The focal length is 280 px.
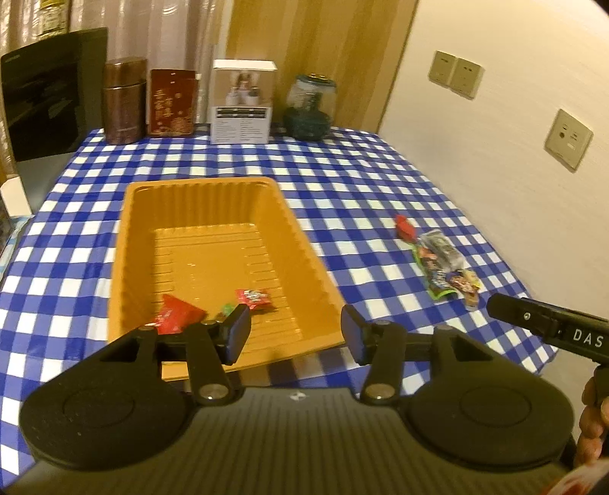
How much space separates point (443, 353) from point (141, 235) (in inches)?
13.45

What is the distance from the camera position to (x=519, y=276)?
44.2cm

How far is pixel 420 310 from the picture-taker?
35.0 cm

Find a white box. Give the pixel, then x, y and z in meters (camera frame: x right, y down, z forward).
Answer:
[243, 102], at (-0.114, -0.297, 0.555)

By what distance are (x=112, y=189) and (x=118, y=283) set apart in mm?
280

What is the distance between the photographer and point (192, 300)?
30.2cm

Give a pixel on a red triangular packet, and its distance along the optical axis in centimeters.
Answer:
(177, 314), 25.3 centimeters

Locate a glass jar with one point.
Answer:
(310,108)

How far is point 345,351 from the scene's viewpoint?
289 mm

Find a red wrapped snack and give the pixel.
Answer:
[253, 297]

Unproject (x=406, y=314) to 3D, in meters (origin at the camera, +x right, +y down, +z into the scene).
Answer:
(0.143, 0.096, 0.342)

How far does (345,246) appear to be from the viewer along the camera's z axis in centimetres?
42.2

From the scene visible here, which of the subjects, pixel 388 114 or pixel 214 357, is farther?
pixel 388 114

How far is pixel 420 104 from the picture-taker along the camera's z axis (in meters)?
0.67

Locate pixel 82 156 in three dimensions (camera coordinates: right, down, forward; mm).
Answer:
(-467, -185, 471)

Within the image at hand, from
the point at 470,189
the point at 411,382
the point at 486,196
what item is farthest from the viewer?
the point at 470,189

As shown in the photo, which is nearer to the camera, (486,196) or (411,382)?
(411,382)

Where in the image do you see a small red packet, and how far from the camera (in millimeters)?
(405,228), 446 millimeters

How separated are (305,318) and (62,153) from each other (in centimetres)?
87.1

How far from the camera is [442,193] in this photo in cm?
62.9

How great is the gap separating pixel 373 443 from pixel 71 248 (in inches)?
16.46

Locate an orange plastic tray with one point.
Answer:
(213, 198)

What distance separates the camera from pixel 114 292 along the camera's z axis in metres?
0.21
